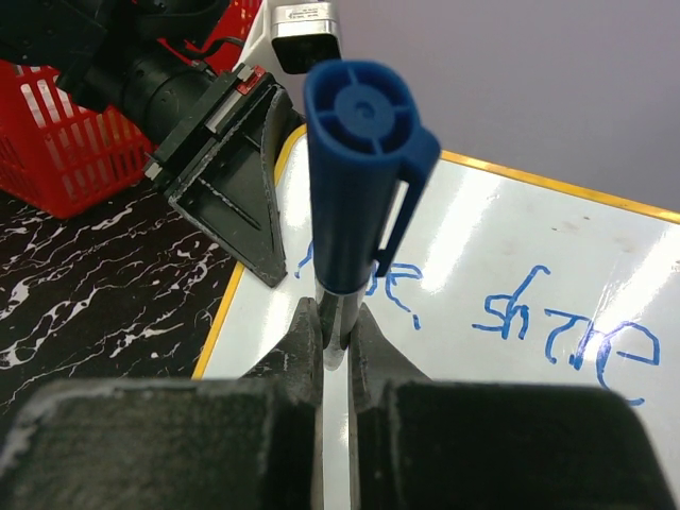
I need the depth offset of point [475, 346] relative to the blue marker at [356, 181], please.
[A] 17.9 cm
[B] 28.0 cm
A
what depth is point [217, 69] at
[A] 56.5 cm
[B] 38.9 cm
A
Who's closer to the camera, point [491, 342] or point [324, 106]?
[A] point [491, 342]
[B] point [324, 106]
B
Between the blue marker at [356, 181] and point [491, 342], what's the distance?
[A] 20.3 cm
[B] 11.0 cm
A
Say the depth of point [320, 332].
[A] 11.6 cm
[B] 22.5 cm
A
